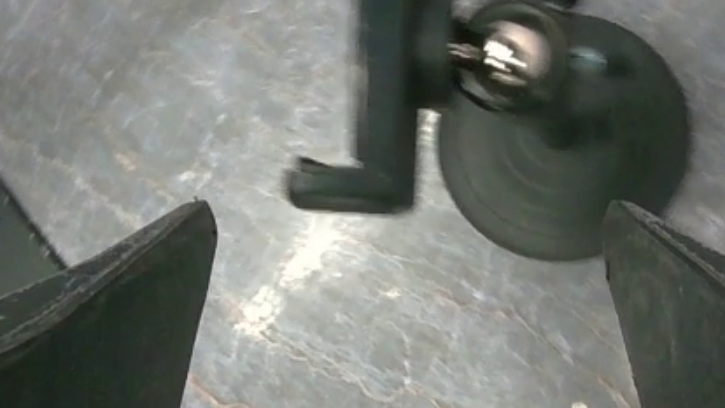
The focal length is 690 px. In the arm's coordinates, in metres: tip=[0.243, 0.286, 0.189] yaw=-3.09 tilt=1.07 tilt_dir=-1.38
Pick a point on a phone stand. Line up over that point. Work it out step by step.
Phone stand: pixel (522, 154)
Going straight down, the gripper lands at: (408, 218)
Error right in the image ≈ 0.011 m
Error up in the image ≈ 0.033 m
Image right, in the arm's axes = (cos(yaw), sin(yaw)) = (cos(-3.09), sin(-3.09)) = (-0.999, -0.052)
Image up, in the arm's axes = (-sin(yaw), cos(yaw)) = (0.052, -0.999)
Move = error right · image right + error up · image up = 0.011 · (-0.999, -0.052) + 0.033 · (0.052, -0.999) = (-0.009, -0.034) m
Goal = tip + move = (0.243, 0.286) + (-0.009, -0.034) = (0.234, 0.252) m
Length of the move = √((-0.009)² + (-0.034)²) = 0.035 m
Lined up to begin with (within 0.02 m)? 0.035 ≥ 0.02, so no
